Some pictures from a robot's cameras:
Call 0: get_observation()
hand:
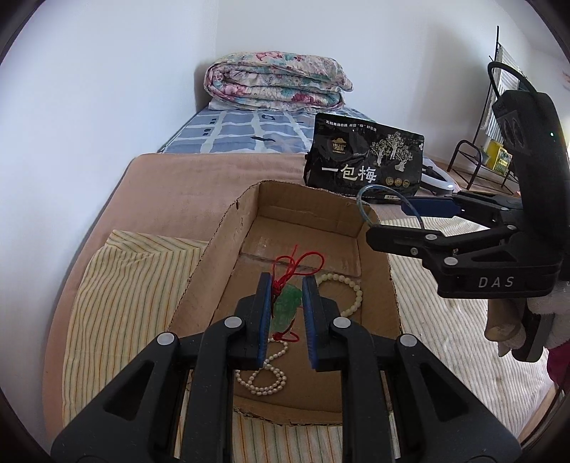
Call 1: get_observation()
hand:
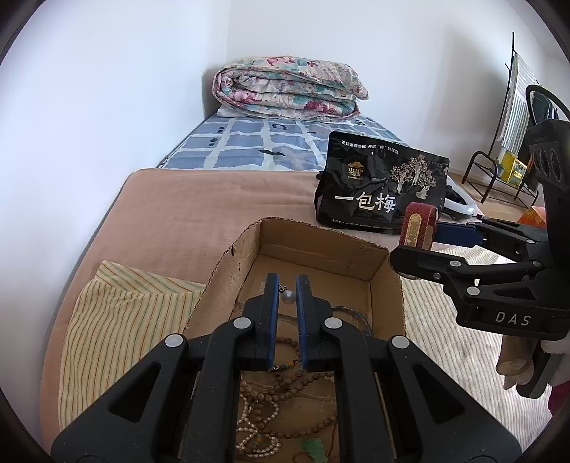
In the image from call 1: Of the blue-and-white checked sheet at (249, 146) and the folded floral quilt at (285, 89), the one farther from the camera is the folded floral quilt.
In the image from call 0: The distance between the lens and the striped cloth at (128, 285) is 0.205 metres.
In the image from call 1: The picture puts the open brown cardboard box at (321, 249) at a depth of 0.264 metres.
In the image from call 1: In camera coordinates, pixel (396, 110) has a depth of 1.379 metres.
